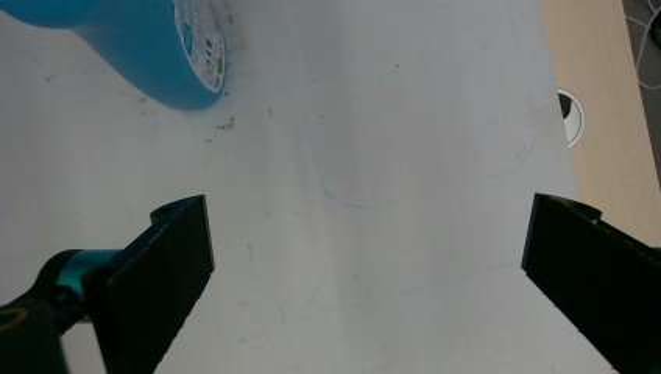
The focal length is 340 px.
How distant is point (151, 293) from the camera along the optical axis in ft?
0.229

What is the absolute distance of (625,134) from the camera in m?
0.294

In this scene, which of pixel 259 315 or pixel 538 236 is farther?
pixel 259 315

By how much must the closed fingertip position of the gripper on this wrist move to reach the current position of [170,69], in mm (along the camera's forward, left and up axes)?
(65, 93, 68)

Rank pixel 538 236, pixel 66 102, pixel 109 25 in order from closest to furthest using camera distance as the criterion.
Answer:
1. pixel 538 236
2. pixel 109 25
3. pixel 66 102

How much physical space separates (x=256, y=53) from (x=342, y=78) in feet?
0.223

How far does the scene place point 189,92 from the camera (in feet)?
0.694

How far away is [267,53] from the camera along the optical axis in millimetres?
258

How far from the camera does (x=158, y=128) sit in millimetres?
253

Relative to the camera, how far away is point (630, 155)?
0.294m

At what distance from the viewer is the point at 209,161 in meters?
0.255

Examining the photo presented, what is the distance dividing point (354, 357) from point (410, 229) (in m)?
0.108

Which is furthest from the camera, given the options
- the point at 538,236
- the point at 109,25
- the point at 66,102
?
the point at 66,102

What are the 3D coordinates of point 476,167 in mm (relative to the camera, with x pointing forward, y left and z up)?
(267, -116, 15)

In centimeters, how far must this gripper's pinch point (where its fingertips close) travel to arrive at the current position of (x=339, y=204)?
14.9

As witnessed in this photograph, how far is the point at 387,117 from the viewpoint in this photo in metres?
0.263

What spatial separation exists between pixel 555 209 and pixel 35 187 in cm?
31.9

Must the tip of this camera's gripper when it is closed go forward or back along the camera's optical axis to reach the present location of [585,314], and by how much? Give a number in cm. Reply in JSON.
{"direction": "back", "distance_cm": 3.5}

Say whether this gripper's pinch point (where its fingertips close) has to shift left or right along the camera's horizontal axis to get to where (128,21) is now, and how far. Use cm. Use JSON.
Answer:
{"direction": "left", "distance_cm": 8.8}

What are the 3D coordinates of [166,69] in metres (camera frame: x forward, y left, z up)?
(0.175, 0.085, 0.061)

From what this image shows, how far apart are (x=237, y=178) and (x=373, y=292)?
5.36 inches

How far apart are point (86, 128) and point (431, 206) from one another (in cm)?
26.7

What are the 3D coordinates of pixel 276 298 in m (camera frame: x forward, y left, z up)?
(0.259, 0.041, -0.086)

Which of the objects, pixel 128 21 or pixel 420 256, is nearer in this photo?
pixel 128 21

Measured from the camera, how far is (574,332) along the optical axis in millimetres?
272

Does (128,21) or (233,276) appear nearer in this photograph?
(128,21)

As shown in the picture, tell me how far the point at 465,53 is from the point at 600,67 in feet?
0.430
